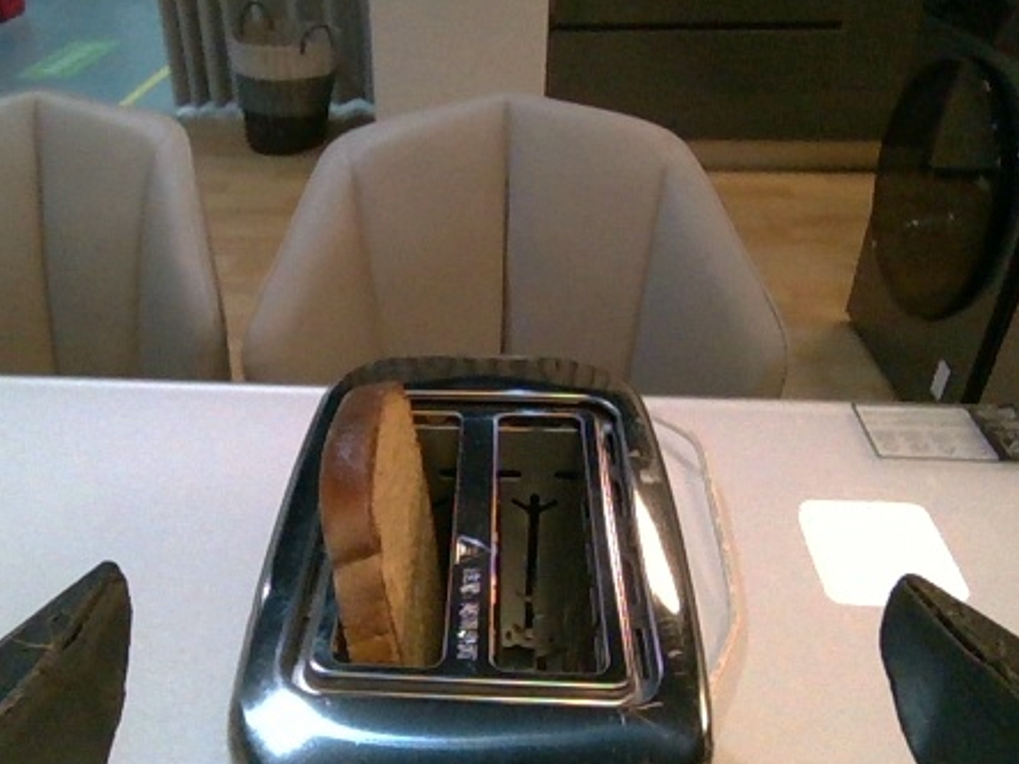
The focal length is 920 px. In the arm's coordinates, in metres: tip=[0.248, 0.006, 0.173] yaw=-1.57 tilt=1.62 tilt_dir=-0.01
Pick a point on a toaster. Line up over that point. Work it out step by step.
Toaster: at (476, 716)
Where the gripper would land: below the image
Offset right in the image ≈ 0.002 m
Offset up in the image ≈ 0.123 m
Image right, in the arm's axes = (cos(yaw), sin(yaw)) = (cos(-1.57), sin(-1.57)) = (0.001, -1.000)
Image up, in the arm's axes = (-sin(yaw), cos(yaw)) = (1.000, 0.001)
Move = offset right × image right + offset up × image up = 0.002 × (0.001, -1.000) + 0.123 × (1.000, 0.001) = (0.123, -0.002) m
Target = tip + move = (0.248, 0.006) + (0.123, -0.002) = (0.371, 0.004) m
Length of the move = √(0.123² + (-0.002)²) = 0.123 m
Lined up already (within 0.02 m)? 0.123 ≥ 0.02, so no
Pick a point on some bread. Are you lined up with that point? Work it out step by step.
Bread: at (377, 519)
Where the gripper would land: below the image
Offset right in the image ≈ -0.028 m
Offset up in the image ≈ 0.177 m
Image right, in the arm's axes = (cos(yaw), sin(yaw)) = (cos(-1.57), sin(-1.57)) = (0.001, -1.000)
Image up, in the arm's axes = (-sin(yaw), cos(yaw)) = (1.000, 0.001)
Move = offset right × image right + offset up × image up = -0.028 × (0.001, -1.000) + 0.177 × (1.000, 0.001) = (0.177, 0.028) m
Target = tip + move = (0.248, 0.006) + (0.177, 0.028) = (0.425, 0.034) m
Length of the move = √(0.177² + 0.028²) = 0.179 m
Lined up (within 0.02 m)? 0.179 ≥ 0.02, so no
